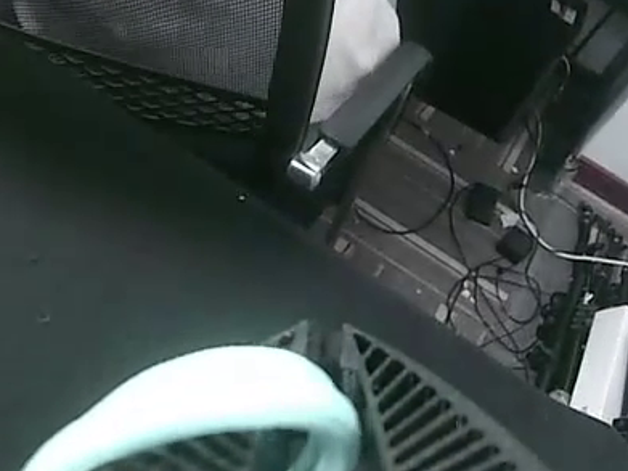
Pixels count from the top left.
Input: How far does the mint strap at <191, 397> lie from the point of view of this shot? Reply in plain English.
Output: The mint strap at <191, 397> has a depth from the camera of 99 millimeters.
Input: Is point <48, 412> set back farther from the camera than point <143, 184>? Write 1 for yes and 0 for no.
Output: 0
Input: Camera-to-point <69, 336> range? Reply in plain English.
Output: The camera is separated from point <69, 336> by 391 millimeters.
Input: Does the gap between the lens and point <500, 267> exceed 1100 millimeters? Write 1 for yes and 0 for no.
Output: 1
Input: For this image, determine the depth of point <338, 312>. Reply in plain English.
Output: The distance from the camera to point <338, 312> comes out to 442 millimeters.
